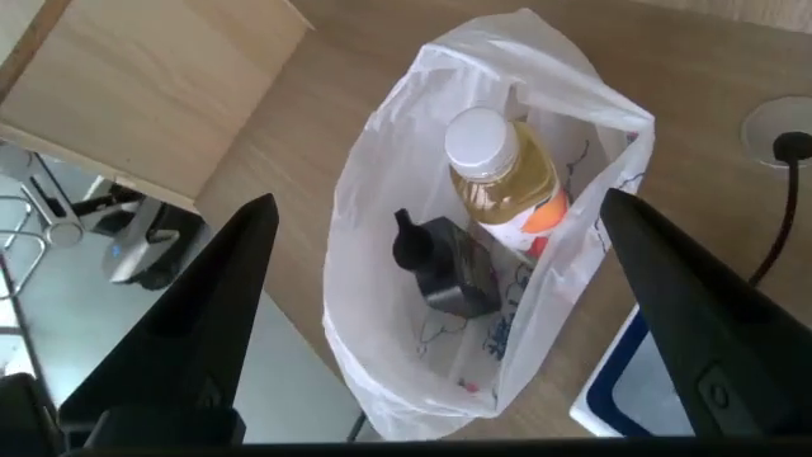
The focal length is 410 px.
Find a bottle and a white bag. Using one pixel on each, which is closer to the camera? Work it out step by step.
Bottle: pixel (503, 169), depth ≈ 24.3 cm
White bag: pixel (426, 348), depth ≈ 38.8 cm
Comparison: 24.3 < 38.8
Closer: bottle
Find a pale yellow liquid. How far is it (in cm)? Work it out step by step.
Pixel: (497, 198)
Edges: (467, 208), (544, 151)
Size in the image = √((544 - 467)² + (208 - 151)²) = 96 px
Physical size ≈ 6.1 cm
Depth = focal length × physical size / size in the image = 410 × 6.1 / 96 = 26.1 cm
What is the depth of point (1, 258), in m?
2.81
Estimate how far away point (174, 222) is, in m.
1.70
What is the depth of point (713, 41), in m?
0.36
